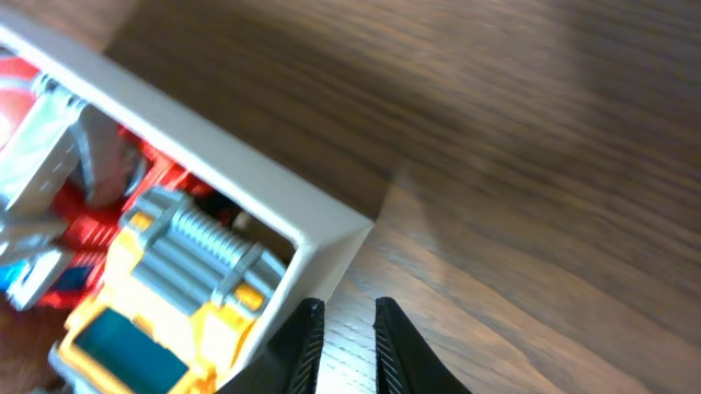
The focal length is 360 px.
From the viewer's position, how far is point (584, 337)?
0.152 meters

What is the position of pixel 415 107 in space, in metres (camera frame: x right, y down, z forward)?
(0.033, -0.042, 0.169)

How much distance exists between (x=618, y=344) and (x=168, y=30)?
0.268m

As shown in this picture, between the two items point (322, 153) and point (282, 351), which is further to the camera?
point (322, 153)

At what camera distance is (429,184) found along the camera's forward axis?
16.7cm

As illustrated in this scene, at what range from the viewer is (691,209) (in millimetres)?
147

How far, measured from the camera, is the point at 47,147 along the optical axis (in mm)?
122

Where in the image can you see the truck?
(164, 296)

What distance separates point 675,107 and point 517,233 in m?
0.083

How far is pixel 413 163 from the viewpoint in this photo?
16.8 centimetres

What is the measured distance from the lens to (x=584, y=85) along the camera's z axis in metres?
0.156

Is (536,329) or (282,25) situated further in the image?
(282,25)

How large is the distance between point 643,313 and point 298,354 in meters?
0.157

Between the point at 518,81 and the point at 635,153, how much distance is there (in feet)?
0.190

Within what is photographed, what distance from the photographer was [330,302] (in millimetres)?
173

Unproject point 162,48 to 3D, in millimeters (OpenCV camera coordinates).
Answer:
(-102, -81, 195)

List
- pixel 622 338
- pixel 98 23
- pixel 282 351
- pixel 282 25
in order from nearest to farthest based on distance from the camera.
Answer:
1. pixel 282 351
2. pixel 622 338
3. pixel 282 25
4. pixel 98 23

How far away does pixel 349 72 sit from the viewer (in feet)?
0.576
